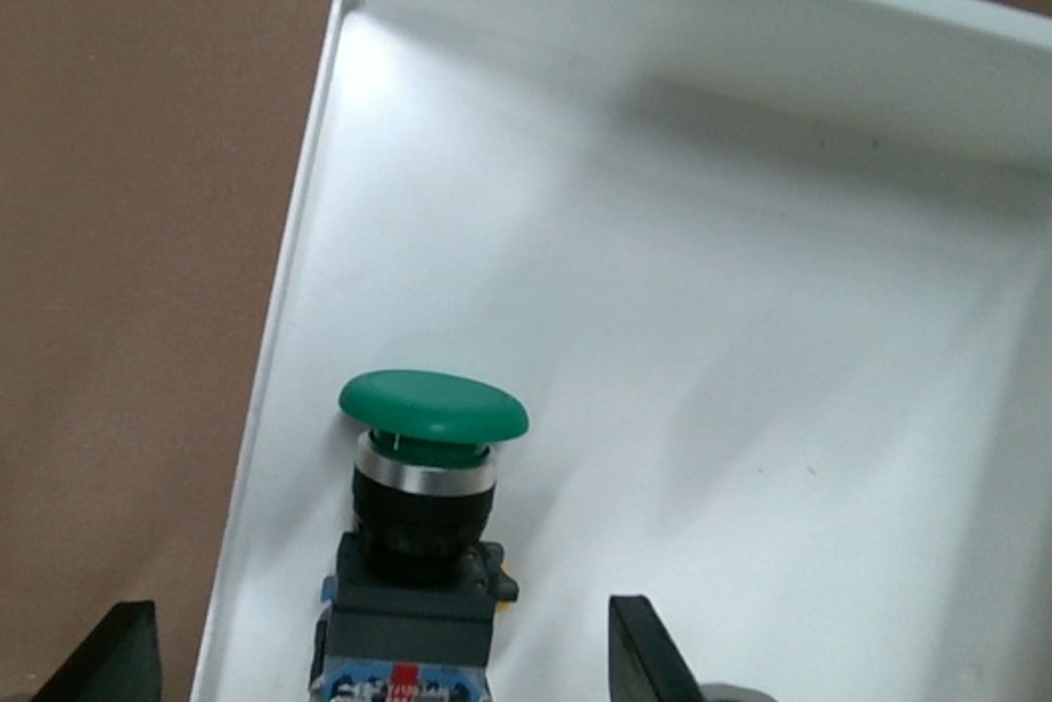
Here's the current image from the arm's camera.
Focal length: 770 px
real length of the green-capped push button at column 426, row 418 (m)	0.047
